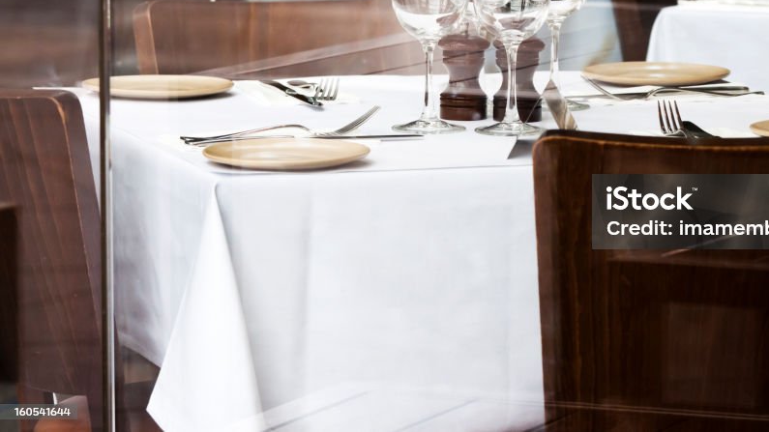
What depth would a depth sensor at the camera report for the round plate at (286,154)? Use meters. 1.85m
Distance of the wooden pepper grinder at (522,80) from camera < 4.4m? yes
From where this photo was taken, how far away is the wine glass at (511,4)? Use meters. 1.85m
